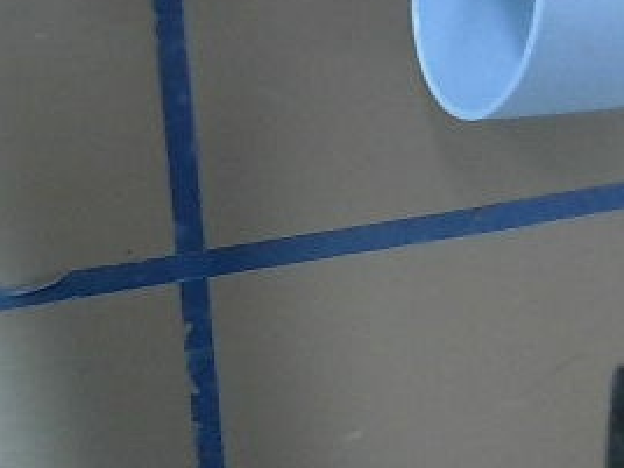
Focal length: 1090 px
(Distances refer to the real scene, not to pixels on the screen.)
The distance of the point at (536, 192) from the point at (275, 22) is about 11.2 cm.
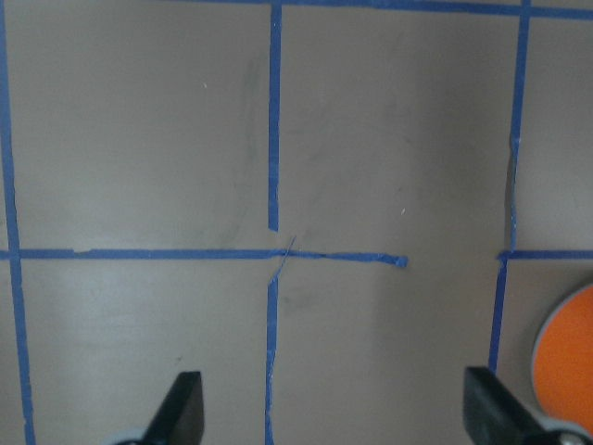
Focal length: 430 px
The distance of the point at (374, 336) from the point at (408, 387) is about 6.9 cm.
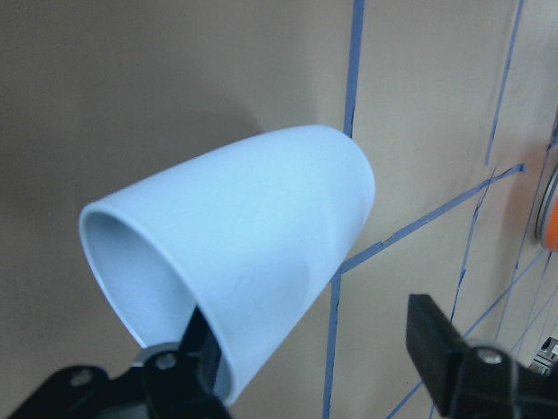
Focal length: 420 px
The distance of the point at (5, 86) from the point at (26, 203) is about 3.8 cm.
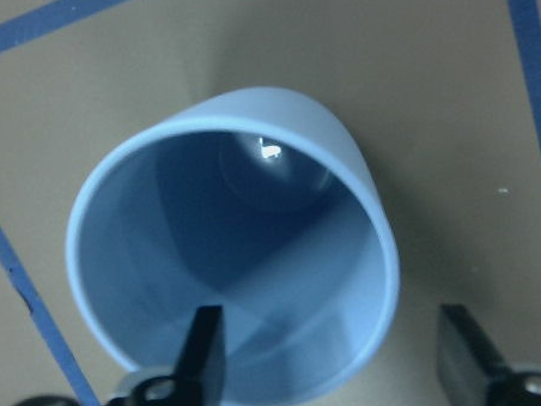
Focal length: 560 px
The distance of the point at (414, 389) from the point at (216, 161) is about 14.2 cm.
